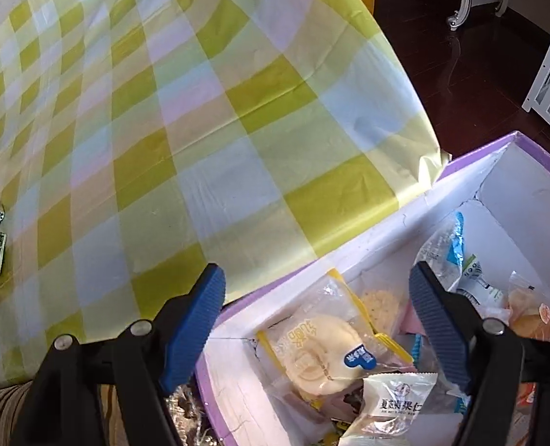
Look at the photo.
So how far away from us is the spot at pixel (536, 303) in this picture?
=> 179 mm
Can you tell how far the spot at pixel (186, 305) is from the camera?
=> 92 mm
Where along the depth axis is the spot at pixel (429, 169), counting from the camera?
=> 159 mm
Depth of the spot at pixel (357, 213) minus depth of the spot at pixel (202, 285)?
=> 58 mm
